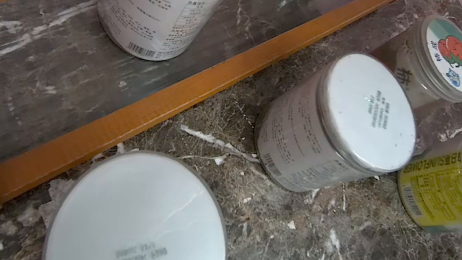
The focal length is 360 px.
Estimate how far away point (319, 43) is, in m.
0.41
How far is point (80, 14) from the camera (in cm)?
29.6
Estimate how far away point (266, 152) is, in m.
0.31
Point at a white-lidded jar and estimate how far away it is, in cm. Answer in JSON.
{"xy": [335, 130], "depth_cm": 24.4}
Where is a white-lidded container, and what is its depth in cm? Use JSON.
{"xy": [135, 246], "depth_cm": 16.4}
